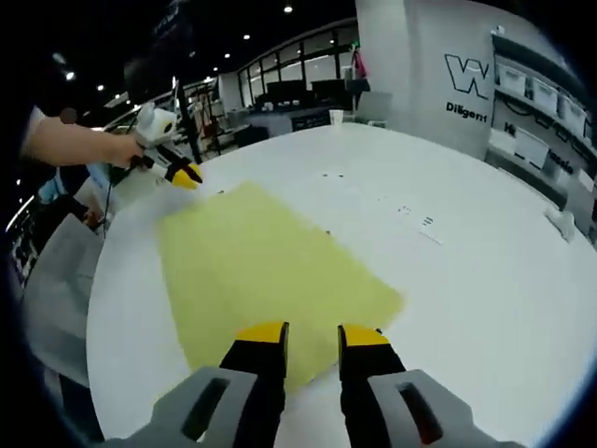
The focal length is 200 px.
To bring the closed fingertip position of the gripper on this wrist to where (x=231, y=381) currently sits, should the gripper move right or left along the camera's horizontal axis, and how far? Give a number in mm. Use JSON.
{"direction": "left", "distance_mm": 39}

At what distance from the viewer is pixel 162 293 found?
0.668 ft

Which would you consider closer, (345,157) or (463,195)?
(463,195)

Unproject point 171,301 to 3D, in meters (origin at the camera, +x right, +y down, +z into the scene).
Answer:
(-0.174, 0.085, 0.194)

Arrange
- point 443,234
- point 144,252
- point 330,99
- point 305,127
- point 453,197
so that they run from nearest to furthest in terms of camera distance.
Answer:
point 443,234, point 144,252, point 453,197, point 305,127, point 330,99

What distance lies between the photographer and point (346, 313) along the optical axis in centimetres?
17.5

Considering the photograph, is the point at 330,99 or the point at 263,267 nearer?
the point at 263,267

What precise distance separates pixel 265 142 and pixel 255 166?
0.947ft

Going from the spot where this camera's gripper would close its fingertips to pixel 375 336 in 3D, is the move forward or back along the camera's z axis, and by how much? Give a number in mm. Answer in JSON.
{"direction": "back", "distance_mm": 43}

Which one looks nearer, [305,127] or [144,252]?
[144,252]

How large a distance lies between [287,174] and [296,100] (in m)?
2.68

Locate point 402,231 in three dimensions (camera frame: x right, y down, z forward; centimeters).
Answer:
(13.1, -0.4, 25.8)

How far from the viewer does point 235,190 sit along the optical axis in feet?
1.30

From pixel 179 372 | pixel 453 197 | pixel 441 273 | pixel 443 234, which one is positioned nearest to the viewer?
pixel 179 372

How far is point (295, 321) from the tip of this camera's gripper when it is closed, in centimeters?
5.6

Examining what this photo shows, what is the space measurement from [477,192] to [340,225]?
35.9 cm

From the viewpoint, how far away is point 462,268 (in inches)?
7.63

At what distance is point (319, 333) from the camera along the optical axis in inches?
6.28

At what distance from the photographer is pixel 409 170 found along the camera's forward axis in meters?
0.41

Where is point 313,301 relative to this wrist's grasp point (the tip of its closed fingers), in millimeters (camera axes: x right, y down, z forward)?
(-7, 11, 60)

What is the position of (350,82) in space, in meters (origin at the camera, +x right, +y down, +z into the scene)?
(0.510, -1.896, 1.901)

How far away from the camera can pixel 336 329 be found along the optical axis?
161mm

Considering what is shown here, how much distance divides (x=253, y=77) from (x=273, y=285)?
270.25 inches

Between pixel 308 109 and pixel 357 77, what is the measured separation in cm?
81.2

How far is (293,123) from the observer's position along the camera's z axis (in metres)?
1.97

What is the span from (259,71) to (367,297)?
258.17 inches

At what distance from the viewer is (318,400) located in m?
0.12
